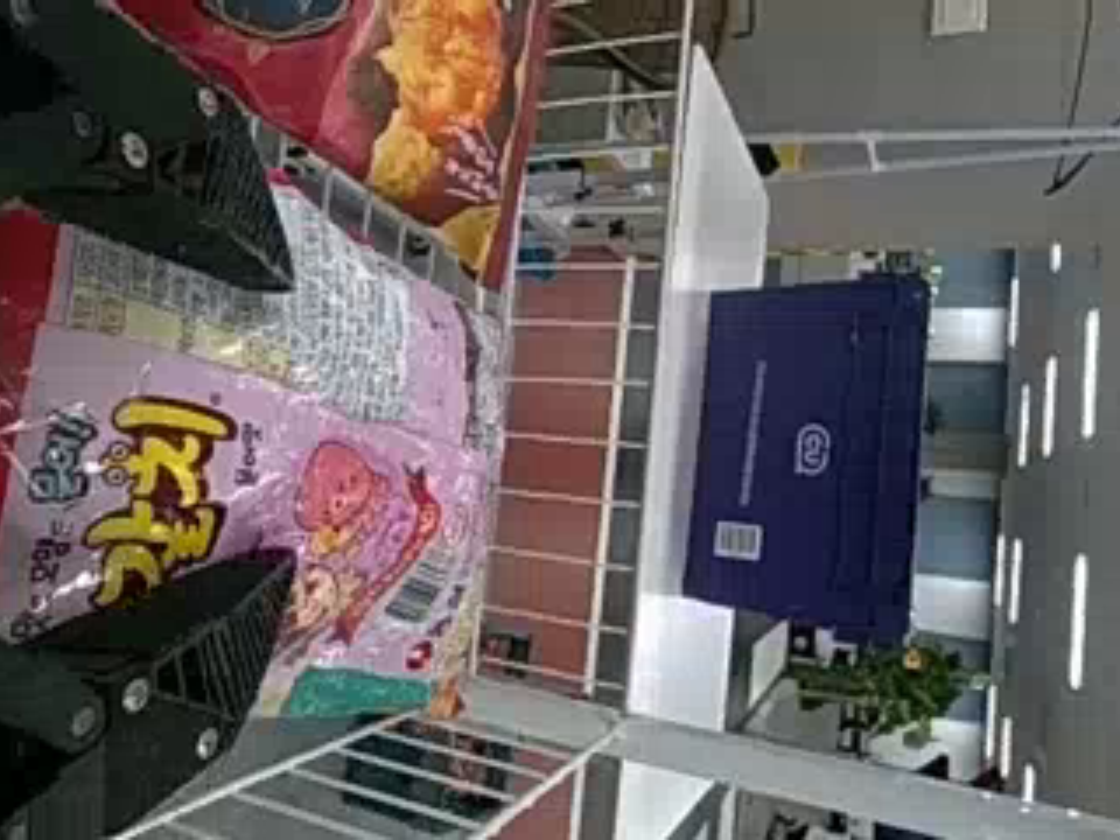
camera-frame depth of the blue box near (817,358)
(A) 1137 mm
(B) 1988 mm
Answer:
A
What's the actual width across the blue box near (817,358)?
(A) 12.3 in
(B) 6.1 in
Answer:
A
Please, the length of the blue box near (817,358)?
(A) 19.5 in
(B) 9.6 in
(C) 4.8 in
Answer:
A
